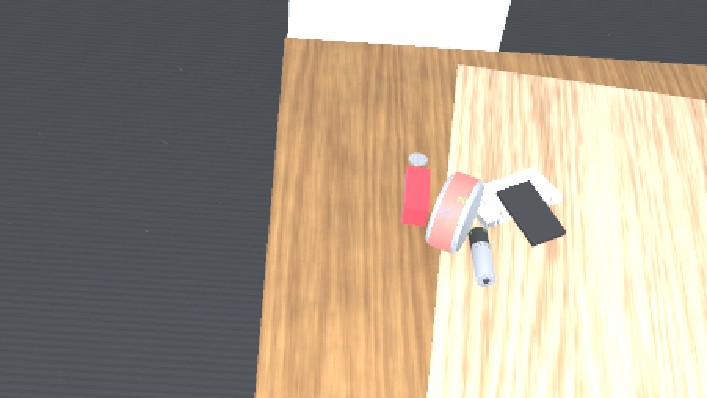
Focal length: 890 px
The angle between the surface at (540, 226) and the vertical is 79°.
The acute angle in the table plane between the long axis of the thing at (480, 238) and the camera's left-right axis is 88°.
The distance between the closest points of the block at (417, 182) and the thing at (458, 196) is 1.4 centimetres.
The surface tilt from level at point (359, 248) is 0°.
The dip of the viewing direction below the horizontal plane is 43°.
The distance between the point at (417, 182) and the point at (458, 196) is 10.7 centimetres.
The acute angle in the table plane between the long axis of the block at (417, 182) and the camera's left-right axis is 85°.
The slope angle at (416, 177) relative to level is 0°.
